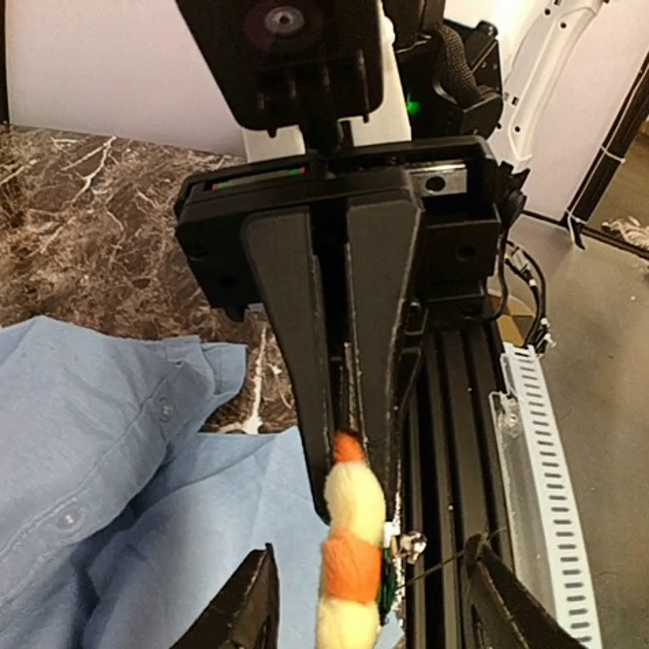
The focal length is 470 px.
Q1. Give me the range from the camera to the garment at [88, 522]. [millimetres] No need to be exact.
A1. 173 mm

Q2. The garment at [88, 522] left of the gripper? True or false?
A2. True

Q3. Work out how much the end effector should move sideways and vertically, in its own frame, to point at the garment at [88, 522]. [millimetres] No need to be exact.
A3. 118 mm left, then 63 mm down

